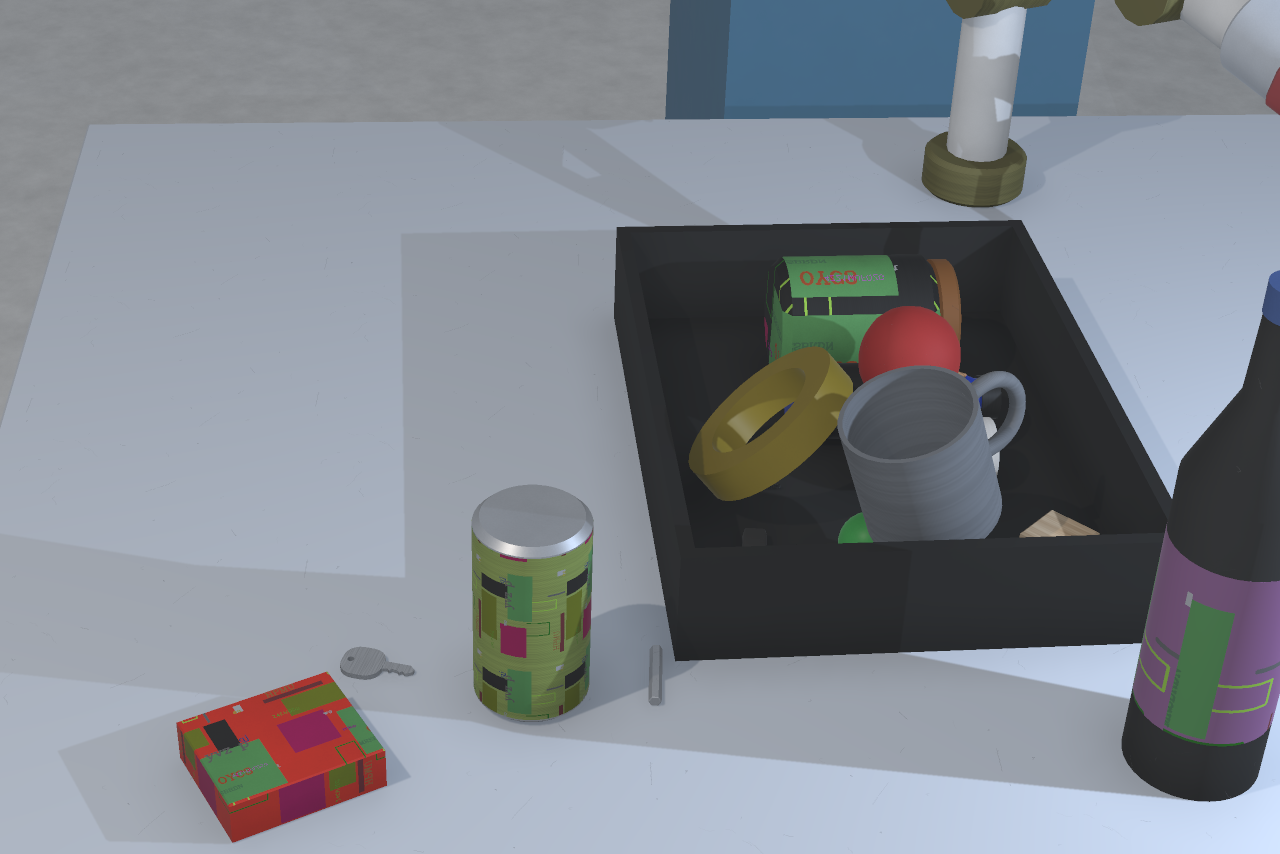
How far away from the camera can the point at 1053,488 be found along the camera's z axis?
1.385 m

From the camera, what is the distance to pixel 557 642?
1146mm

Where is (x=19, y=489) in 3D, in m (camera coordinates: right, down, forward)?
(-0.399, 0.040, 1.349)

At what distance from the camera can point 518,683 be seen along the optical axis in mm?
1158

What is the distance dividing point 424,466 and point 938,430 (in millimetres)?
343

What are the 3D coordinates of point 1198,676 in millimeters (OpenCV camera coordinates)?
(293, 131, 1100)

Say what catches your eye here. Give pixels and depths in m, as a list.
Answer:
- can [531, 602]: 1.127 m

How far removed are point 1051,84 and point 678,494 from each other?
1.359 m

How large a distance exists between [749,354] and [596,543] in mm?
254

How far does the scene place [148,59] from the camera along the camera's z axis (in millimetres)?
3745

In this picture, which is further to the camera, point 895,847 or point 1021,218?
point 1021,218

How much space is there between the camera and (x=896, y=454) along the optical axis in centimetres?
128.7

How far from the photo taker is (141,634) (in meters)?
1.231

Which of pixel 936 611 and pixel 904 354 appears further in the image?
pixel 904 354

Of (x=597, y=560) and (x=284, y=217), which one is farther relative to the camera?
(x=284, y=217)

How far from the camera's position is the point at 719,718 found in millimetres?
1186

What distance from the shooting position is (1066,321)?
142.6 centimetres

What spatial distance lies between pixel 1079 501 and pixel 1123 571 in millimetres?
153
